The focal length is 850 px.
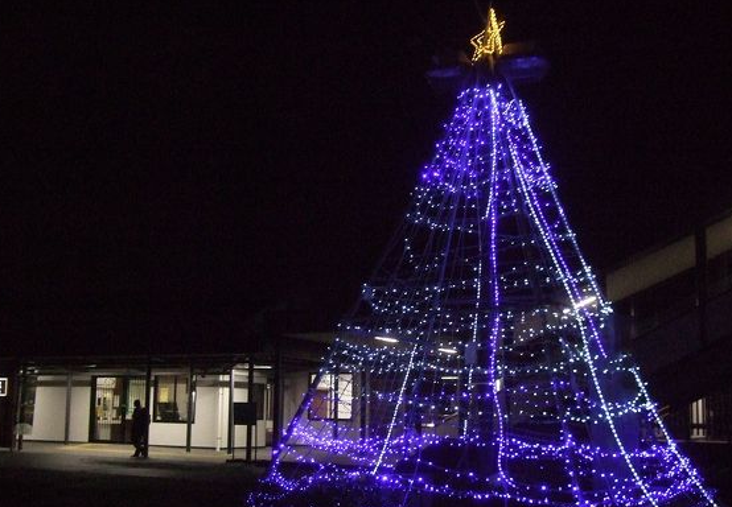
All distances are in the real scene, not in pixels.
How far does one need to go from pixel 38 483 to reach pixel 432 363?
7.67 meters

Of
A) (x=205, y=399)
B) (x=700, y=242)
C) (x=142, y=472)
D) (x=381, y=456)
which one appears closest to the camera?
(x=381, y=456)

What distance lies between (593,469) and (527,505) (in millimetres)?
829

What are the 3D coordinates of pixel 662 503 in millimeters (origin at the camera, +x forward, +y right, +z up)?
(10005, 3460, -2922)

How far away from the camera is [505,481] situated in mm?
8168

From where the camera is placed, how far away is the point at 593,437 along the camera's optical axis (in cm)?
963

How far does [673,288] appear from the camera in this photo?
1668 cm

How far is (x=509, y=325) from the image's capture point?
10905 mm

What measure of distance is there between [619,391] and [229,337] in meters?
10.4

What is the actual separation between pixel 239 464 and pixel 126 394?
617 centimetres

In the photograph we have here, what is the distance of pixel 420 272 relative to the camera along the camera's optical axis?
405 inches

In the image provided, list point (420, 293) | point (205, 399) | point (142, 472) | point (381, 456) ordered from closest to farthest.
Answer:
point (381, 456)
point (420, 293)
point (142, 472)
point (205, 399)

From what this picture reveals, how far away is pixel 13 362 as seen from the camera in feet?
72.8

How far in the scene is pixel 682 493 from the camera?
32.8 ft

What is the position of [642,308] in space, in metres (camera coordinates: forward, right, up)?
(16.43, 5.32, -1.05)

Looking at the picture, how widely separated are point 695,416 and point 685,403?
263 cm

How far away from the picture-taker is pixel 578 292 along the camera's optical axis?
956 cm

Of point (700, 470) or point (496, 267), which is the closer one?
point (496, 267)

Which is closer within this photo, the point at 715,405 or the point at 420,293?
the point at 420,293

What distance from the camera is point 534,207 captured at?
979 centimetres

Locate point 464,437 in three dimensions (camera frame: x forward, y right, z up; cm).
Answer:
(923, 107, -200)

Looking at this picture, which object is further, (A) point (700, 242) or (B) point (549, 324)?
(A) point (700, 242)

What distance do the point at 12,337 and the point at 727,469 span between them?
695 inches
